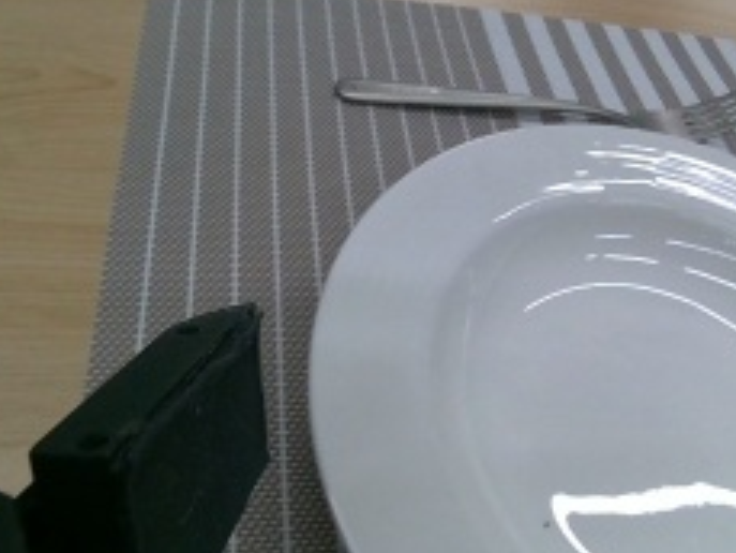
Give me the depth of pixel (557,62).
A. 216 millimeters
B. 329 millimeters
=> B. 329 millimeters
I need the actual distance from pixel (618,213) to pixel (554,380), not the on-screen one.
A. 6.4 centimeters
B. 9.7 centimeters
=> A. 6.4 centimeters
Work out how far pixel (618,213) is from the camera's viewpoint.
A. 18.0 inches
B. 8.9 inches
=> B. 8.9 inches
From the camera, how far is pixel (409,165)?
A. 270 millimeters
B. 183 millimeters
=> A. 270 millimeters
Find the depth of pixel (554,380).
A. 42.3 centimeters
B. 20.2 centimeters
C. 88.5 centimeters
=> B. 20.2 centimeters
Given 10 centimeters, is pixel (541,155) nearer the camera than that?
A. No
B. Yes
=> A. No
